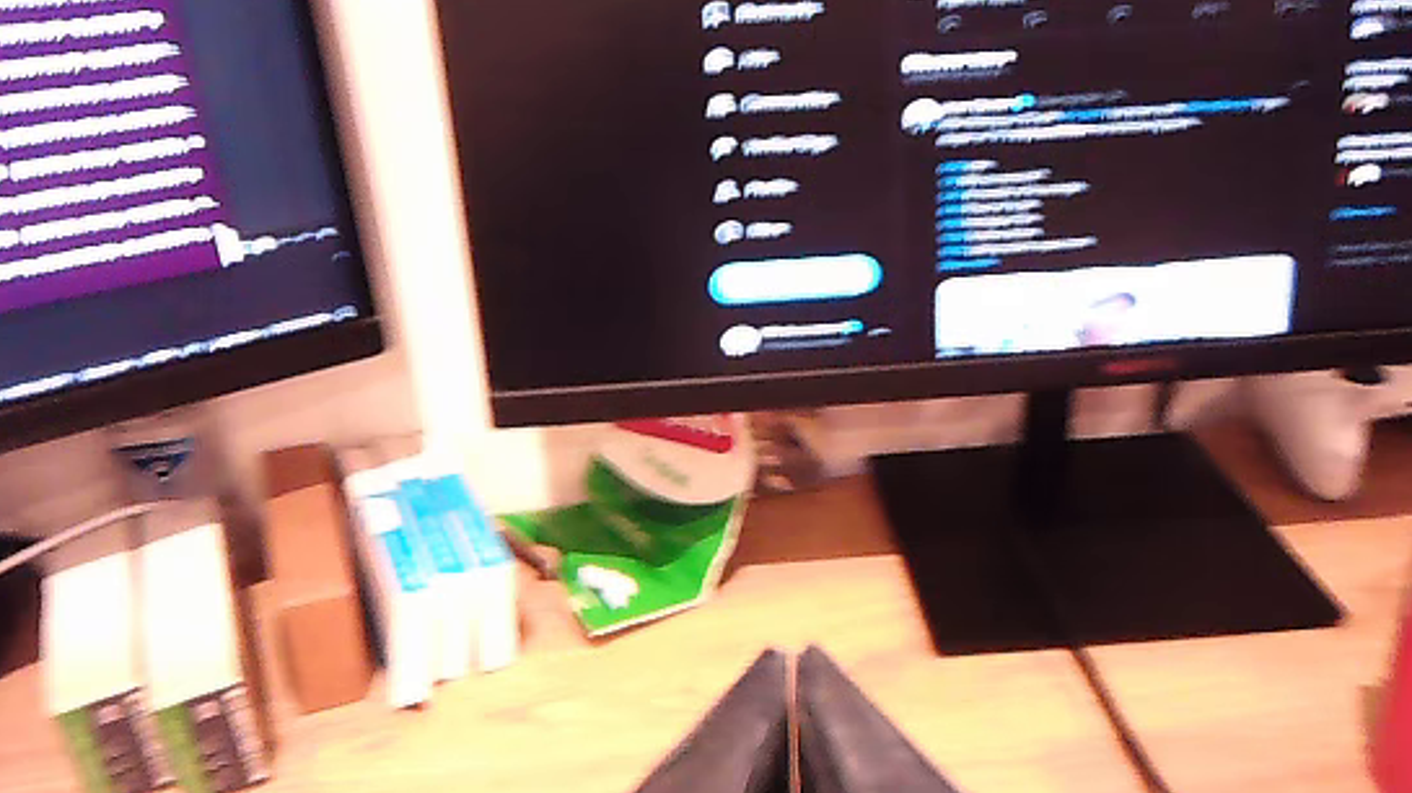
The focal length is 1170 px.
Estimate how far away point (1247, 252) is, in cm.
49.1
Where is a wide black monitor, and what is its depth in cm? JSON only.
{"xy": [130, 244], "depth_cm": 46.1}
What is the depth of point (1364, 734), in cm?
45.9
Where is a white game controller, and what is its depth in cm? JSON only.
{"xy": [1317, 418], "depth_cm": 62.5}
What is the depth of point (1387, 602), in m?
0.538
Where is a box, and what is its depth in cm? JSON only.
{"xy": [314, 618], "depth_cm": 48.3}
